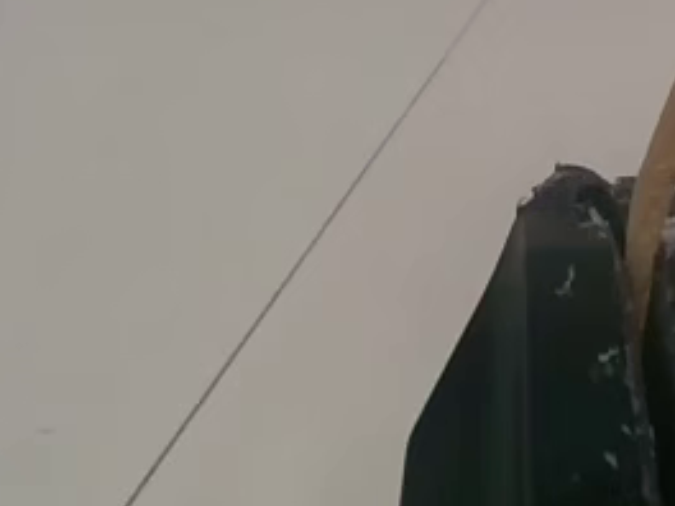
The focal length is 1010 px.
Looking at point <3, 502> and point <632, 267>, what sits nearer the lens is point <632, 267>.
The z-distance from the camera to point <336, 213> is 40.8 cm.
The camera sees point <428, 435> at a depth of 7.2 cm.
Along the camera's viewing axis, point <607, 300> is 6.9 cm out.
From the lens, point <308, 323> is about 36.6 cm away.
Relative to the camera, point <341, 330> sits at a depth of 36.1 cm.
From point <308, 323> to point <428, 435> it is 29.5 cm.
